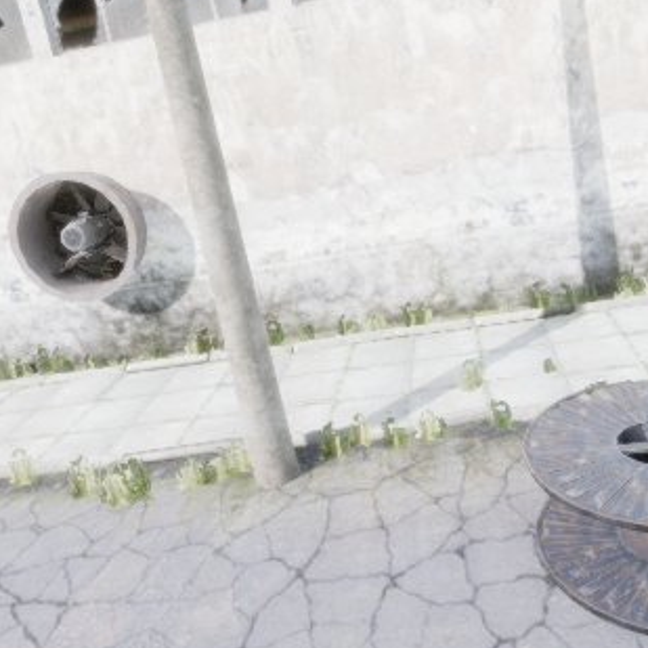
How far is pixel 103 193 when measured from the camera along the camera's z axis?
35.8ft

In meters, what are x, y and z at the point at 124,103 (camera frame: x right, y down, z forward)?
(-3.28, -3.68, 10.98)

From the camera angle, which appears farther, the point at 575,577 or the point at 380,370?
the point at 380,370

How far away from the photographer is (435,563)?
5.93m

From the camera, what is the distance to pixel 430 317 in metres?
11.2

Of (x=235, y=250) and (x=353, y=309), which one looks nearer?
(x=235, y=250)

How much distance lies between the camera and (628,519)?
455 centimetres

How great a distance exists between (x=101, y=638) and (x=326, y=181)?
7165 millimetres

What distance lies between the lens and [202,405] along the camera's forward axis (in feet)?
32.9

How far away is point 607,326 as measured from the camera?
9.64 m

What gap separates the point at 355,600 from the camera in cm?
575

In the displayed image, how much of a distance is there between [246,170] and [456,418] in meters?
5.58

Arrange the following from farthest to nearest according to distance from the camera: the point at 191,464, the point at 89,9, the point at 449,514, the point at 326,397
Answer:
1. the point at 89,9
2. the point at 326,397
3. the point at 191,464
4. the point at 449,514

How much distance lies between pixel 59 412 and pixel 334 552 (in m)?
6.26

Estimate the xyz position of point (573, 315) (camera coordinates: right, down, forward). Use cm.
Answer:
(390, -16, 1025)

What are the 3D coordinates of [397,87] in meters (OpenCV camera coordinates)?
(1.17, -3.75, 10.15)

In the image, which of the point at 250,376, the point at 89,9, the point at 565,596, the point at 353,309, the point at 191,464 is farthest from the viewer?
the point at 89,9

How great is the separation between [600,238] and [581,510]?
6.85m

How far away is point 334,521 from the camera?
267 inches

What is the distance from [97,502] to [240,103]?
6.24 meters

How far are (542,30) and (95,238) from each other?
8005mm

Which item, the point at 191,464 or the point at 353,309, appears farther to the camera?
the point at 353,309

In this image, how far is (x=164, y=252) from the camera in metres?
11.8
